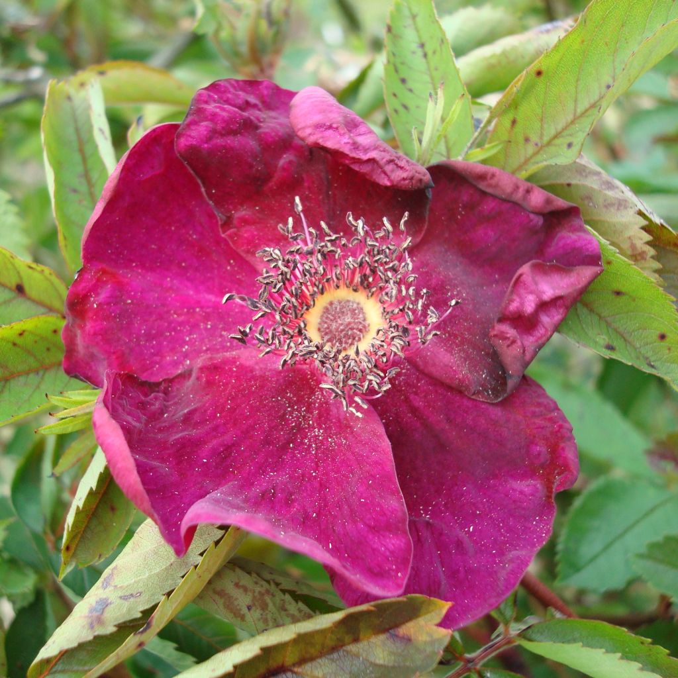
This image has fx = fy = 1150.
Between the magenta petal at (259,463) and the yellow disc at flower center at (344,319), which is nearer the lens?
magenta petal
The yellow-green leaf at (95,517) or the flower center at (341,306), farther from camera?
flower center
Depth reading at the green leaf at (76,158)? Answer in millimetres. Number only.
146
Tell me the distance from the viewpoint to point (267,379). Answer in millimetres. Number only.
141
I want to know how far point (420,102) is from the camera. Answer in millimetres. Number only.
142
Guess how far point (243,142) is from the lens. Answer in millimetres. Number only.
138
camera to point (496,517) distance pls
Answer in millimetres. Number only.
129
What is the distance between the flower center at (341,306) and the yellow disc at flower center at (344,319), measured point to point? Answer in millimetres. Number only.
3
